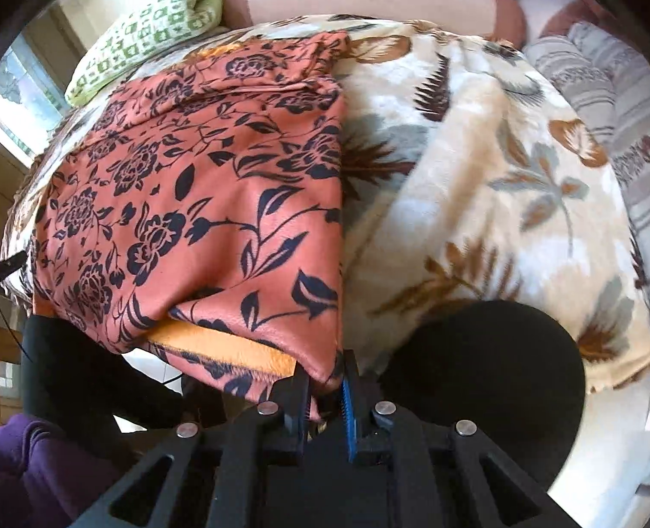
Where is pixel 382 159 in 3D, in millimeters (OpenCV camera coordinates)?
(48, -88, 205)

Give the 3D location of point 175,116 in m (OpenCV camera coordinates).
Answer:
(-0.192, -0.197, 0.264)

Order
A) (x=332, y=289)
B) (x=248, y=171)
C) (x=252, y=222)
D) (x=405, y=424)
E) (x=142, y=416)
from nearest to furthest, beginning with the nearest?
(x=405, y=424) → (x=332, y=289) → (x=252, y=222) → (x=248, y=171) → (x=142, y=416)

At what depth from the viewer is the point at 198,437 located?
5.8cm

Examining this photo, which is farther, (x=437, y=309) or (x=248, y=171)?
(x=248, y=171)

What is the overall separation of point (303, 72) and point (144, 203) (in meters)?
0.231

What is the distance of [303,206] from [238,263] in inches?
2.05

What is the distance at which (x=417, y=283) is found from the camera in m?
0.171

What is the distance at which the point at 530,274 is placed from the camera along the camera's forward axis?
6.46 inches

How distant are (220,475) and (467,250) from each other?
0.192 m

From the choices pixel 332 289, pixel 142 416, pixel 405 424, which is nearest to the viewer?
pixel 405 424

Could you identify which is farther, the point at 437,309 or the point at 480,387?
the point at 437,309

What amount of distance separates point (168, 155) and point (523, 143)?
1.236ft

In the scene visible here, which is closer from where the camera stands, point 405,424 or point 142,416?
point 405,424

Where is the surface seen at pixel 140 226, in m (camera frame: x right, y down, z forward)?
(-0.163, -0.037, 0.191)

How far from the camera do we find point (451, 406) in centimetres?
12.7

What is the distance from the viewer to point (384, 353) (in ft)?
0.565

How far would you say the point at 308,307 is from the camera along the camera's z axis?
0.119 m

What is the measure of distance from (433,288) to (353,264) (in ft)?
0.190

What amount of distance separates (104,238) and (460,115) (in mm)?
350

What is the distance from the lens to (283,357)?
0.124m

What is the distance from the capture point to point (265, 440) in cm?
6.4

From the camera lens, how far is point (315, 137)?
20.8cm
